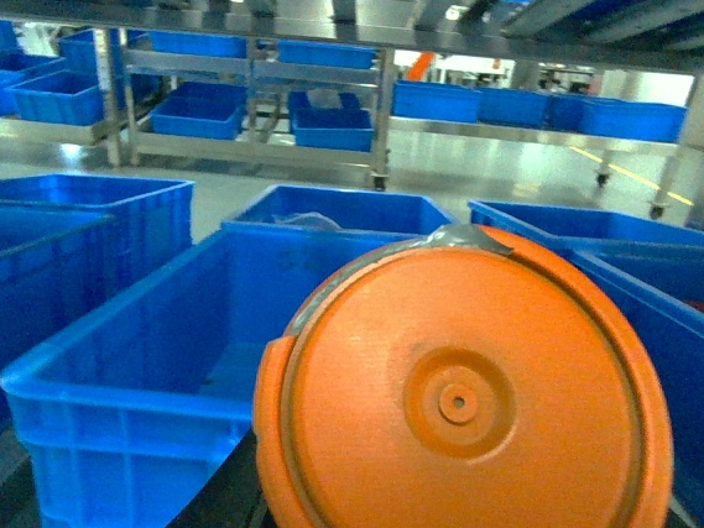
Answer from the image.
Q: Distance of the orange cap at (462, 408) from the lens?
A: 6.2 centimeters.
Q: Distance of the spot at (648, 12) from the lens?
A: 71.8 centimeters.
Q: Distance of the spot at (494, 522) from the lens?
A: 5.9 centimeters.
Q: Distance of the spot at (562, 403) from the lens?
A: 6.2 centimeters.
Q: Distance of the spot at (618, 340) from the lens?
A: 6.2 centimeters.
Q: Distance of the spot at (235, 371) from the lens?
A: 58.5 centimeters.
